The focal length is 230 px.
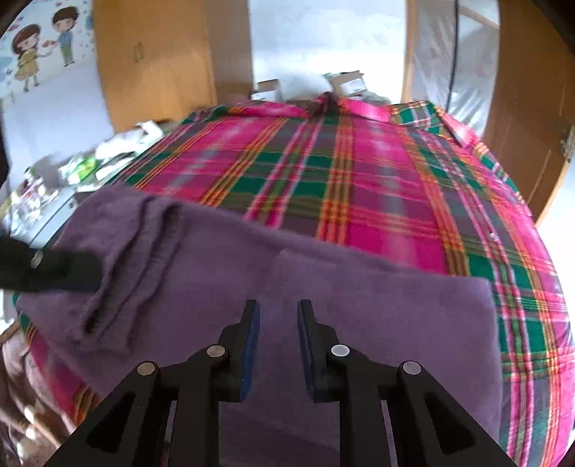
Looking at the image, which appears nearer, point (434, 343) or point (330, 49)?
point (434, 343)

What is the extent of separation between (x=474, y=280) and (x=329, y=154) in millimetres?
265

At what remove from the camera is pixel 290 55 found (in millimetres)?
1154

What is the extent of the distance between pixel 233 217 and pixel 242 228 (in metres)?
0.014

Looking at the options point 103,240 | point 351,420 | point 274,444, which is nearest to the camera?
point 351,420

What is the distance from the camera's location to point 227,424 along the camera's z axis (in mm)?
92

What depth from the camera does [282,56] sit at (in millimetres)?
1166

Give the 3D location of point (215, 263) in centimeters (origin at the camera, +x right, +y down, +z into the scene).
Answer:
(-5.5, 2.2, 17.2)

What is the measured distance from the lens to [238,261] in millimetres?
172

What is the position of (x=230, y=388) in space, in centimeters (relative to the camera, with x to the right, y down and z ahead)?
(-1.8, 5.0, 6.1)

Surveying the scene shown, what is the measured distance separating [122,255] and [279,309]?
13.4 centimetres

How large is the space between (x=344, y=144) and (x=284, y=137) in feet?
0.344

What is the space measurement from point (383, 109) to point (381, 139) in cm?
14.4

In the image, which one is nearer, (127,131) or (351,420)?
(351,420)

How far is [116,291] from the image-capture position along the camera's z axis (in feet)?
0.452

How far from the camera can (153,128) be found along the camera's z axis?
1.958ft

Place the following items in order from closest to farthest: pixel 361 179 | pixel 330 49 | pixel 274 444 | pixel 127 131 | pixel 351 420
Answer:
1. pixel 351 420
2. pixel 274 444
3. pixel 361 179
4. pixel 127 131
5. pixel 330 49

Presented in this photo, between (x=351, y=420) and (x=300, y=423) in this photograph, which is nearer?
(x=351, y=420)

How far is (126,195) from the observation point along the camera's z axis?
0.214 m

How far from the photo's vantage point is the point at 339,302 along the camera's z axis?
5.45 inches

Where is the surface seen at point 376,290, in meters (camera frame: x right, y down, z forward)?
(0.059, 0.037, 0.143)

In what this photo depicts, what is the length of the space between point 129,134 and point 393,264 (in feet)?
3.349

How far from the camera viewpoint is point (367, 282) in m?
0.146
